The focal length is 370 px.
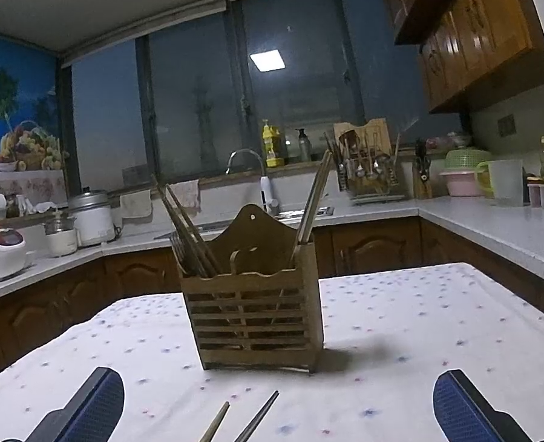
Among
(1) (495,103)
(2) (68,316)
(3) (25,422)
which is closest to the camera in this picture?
(3) (25,422)

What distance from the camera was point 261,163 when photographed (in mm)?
2026

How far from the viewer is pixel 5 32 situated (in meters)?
1.74

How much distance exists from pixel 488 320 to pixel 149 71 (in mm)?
2493

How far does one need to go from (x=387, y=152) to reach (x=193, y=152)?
1179 mm

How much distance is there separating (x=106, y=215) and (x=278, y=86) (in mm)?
1256

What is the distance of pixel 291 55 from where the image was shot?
2153 mm

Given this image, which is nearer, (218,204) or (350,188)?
(350,188)

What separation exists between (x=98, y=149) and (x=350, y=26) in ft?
6.11

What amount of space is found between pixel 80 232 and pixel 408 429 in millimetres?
1973

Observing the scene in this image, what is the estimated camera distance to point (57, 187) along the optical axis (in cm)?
228.4

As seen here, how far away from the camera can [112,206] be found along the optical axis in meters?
2.21

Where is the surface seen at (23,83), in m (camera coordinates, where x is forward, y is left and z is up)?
(1.974, 1.644, 0.968)

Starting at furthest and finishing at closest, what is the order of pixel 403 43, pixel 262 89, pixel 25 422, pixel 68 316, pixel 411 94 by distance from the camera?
pixel 262 89
pixel 411 94
pixel 403 43
pixel 68 316
pixel 25 422

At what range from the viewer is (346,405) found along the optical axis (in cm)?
30.3

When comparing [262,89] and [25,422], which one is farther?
[262,89]

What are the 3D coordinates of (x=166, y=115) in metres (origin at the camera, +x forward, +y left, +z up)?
(2.314, 0.687, 0.697)

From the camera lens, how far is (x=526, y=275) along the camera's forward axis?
0.52 metres

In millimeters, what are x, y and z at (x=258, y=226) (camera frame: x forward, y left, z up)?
(452, 17, -7)

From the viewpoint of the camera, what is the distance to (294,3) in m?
2.12

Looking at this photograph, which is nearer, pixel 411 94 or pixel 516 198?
pixel 516 198

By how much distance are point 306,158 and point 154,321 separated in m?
1.56

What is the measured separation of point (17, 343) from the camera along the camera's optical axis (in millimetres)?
1047
